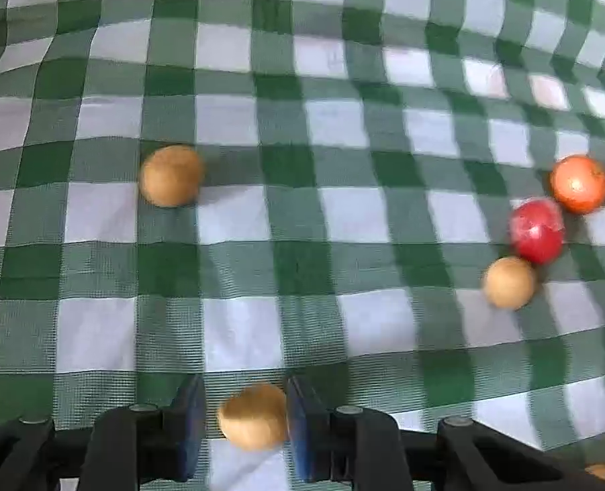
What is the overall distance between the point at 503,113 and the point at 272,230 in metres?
0.187

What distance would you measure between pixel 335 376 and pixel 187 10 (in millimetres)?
221

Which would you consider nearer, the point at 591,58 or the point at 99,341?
the point at 99,341

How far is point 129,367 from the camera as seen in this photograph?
0.175 m

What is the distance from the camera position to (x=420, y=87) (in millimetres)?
294

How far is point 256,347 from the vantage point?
0.628 ft

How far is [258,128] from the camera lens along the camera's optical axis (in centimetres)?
24.9

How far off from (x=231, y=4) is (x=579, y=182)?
0.767ft

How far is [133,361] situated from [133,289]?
0.030 m

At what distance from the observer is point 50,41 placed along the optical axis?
0.800ft

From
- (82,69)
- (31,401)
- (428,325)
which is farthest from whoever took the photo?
(82,69)

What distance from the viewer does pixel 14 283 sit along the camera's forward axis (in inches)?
7.03

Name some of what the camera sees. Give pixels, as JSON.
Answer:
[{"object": "small tan fruit", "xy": [253, 416]}]

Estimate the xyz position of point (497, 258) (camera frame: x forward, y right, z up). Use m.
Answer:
(0.244, 0.100, -0.006)

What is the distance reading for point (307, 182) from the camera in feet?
0.785

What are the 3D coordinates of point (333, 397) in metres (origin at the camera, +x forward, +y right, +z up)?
(0.188, 0.013, -0.059)

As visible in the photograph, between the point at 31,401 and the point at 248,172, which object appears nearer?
the point at 31,401

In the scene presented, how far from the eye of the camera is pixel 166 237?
0.205 m
